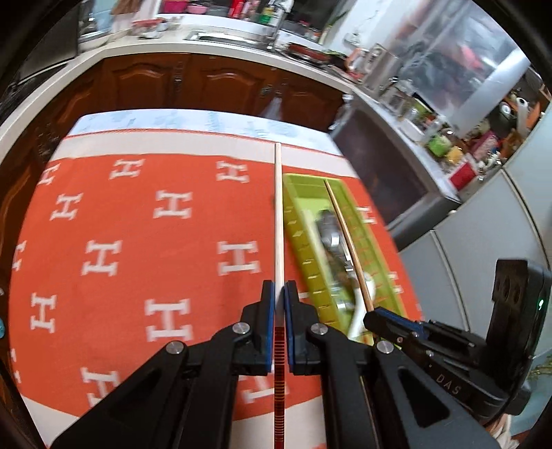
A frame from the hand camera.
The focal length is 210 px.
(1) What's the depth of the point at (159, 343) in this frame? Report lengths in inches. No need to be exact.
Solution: The camera is 7 in from the point at (159, 343).
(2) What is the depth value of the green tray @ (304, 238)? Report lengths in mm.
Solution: Close to 273 mm.
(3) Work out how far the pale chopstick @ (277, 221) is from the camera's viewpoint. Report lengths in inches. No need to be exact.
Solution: Approximately 6 in.
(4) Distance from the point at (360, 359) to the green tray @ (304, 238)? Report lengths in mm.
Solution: Roughly 213 mm in a straight line.
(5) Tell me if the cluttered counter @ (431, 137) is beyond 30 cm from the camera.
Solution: yes
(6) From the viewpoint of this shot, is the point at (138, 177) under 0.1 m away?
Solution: no
